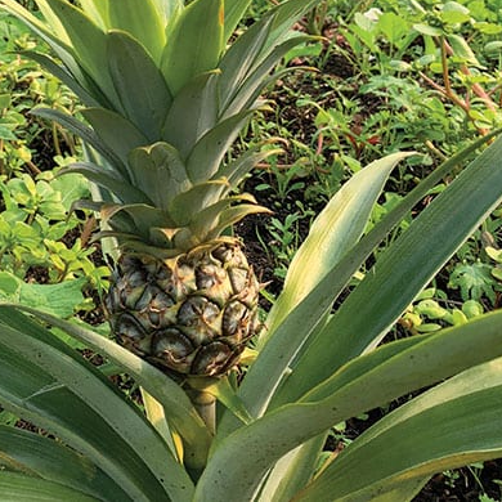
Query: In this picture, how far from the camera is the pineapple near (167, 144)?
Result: 89.1 cm
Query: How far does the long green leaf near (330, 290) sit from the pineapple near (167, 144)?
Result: 13.7 cm
